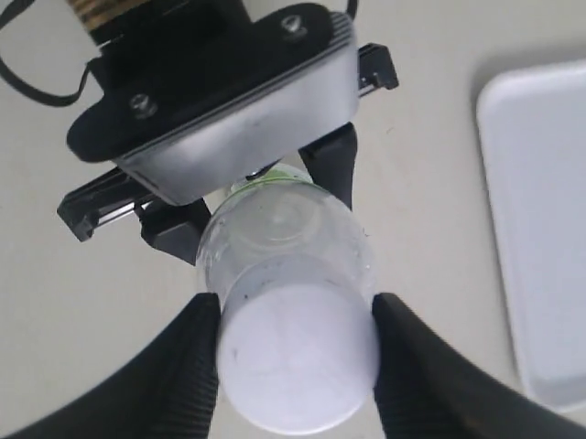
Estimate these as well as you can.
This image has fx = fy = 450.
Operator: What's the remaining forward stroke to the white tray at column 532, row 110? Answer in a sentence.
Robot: For the fingertips to be even with the white tray at column 532, row 110, the arm must advance 10.4 in.
